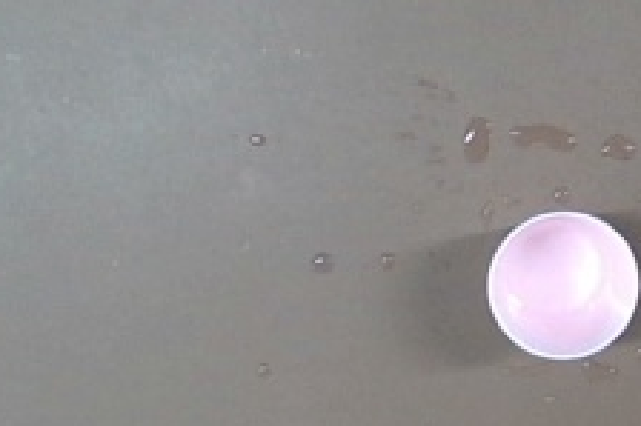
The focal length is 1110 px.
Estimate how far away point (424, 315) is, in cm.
65.8
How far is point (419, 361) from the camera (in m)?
0.66
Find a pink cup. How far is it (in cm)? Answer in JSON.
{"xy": [562, 273], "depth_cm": 59.0}
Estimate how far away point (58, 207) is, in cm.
64.9
